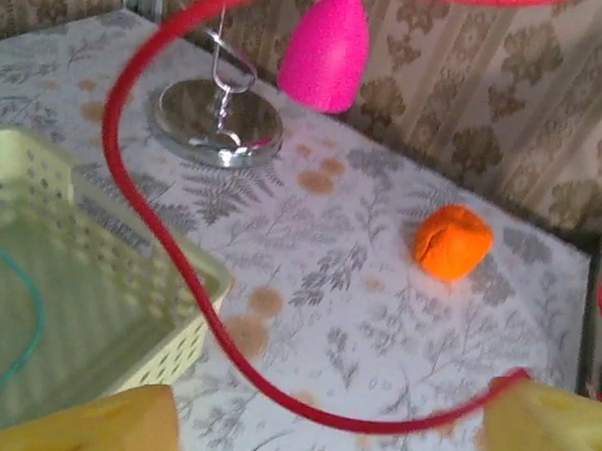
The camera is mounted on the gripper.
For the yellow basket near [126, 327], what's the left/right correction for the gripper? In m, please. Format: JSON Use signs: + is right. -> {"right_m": -0.141}
